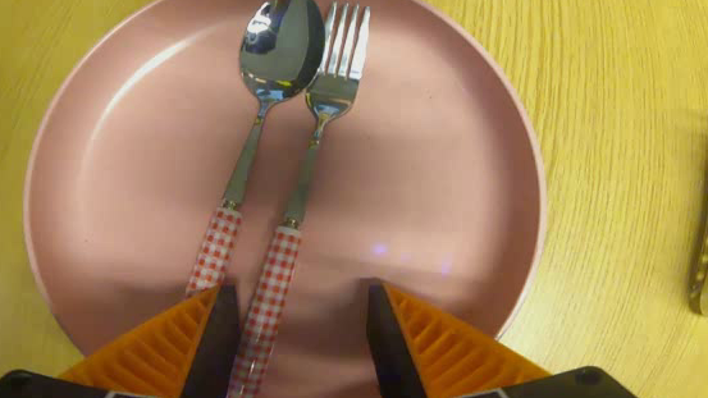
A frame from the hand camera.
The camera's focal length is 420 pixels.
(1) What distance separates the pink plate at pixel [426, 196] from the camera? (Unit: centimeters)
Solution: The distance between the lens and the pink plate at pixel [426, 196] is 16.0 cm.
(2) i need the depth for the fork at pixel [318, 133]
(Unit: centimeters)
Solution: The fork at pixel [318, 133] is at a depth of 16.3 cm.
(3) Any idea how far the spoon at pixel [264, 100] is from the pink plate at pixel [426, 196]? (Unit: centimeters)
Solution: Between the spoon at pixel [264, 100] and the pink plate at pixel [426, 196], the distance is 7.9 cm.
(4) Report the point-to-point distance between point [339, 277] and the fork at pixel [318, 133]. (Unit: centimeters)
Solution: The distance separating point [339, 277] and the fork at pixel [318, 133] is roughly 6.4 cm.
